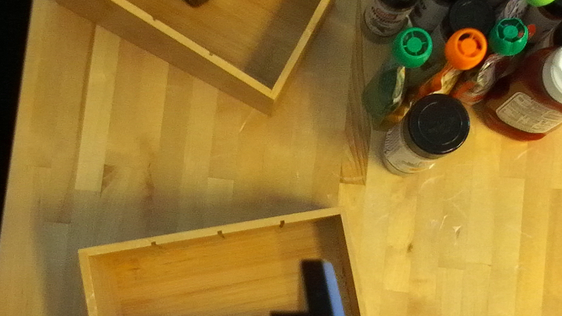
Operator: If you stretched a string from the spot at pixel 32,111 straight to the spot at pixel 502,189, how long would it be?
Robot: 0.512 m
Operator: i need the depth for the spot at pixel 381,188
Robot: 0.693 m
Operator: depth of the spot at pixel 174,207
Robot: 0.679 m
